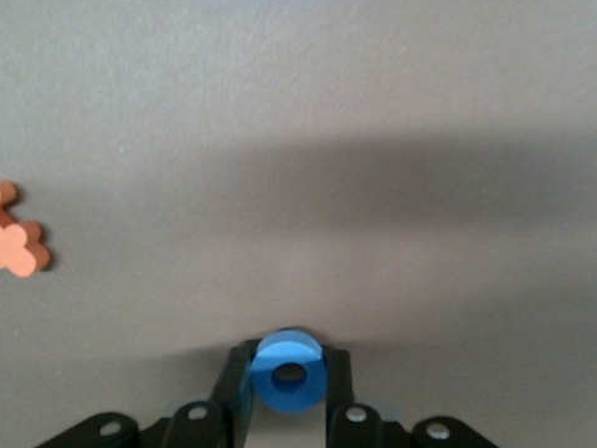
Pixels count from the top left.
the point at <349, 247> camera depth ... 16cm.
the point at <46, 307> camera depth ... 17cm.
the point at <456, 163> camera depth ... 15cm.
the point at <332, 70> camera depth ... 14cm.
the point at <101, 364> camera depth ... 17cm.
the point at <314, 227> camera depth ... 15cm.
